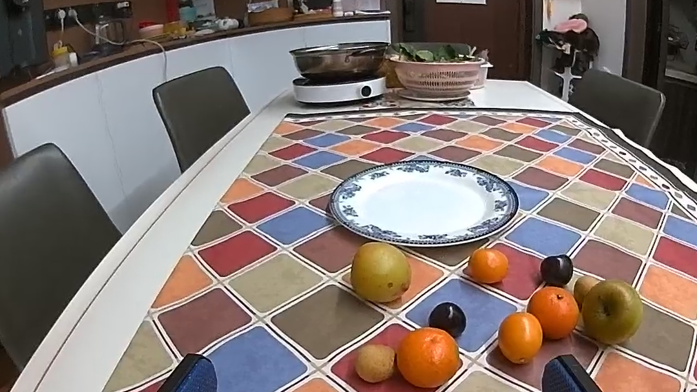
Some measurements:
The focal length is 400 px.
In terms of distance to the camera, which is greater: the small tan fruit at (374, 361) or the yellow fruit at (382, 274)? The yellow fruit.
the yellow fruit at (382, 274), width 4.7 centimeters.
What's the distance from my viewpoint to the apple at (611, 312)? 24.6 centimeters.
